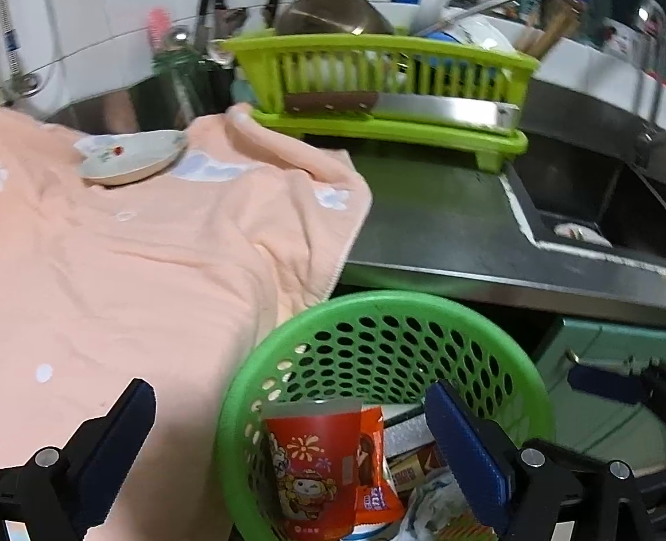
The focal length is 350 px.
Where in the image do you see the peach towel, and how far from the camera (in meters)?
[87, 271], 0.303 meters

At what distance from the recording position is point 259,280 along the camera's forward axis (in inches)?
11.81

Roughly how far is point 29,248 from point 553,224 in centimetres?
97.1

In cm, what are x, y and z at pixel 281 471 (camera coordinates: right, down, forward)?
(-3.5, 15.2, 23.4)

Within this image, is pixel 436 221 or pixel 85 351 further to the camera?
pixel 436 221

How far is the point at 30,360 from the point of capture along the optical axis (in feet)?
0.728

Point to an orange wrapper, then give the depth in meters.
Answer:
(374,483), 0.260 meters

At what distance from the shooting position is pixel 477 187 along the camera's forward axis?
1.427ft

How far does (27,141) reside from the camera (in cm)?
36.3

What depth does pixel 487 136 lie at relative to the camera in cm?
41.6

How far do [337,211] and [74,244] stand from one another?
1.021ft

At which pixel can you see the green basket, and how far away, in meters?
[489, 339], 0.300 meters

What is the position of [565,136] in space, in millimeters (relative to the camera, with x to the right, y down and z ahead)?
(531, -300, 627)

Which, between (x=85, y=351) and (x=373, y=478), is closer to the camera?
(x=85, y=351)

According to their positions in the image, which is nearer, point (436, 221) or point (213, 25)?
point (436, 221)

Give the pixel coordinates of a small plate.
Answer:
[133,162]

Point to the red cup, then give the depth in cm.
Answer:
[317,477], 22.4 cm

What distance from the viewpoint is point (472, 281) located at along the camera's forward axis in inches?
12.47

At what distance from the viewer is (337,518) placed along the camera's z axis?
218 millimetres

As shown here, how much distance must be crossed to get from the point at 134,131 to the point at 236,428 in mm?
593

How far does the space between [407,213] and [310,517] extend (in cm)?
31.3

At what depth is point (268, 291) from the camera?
0.305 m
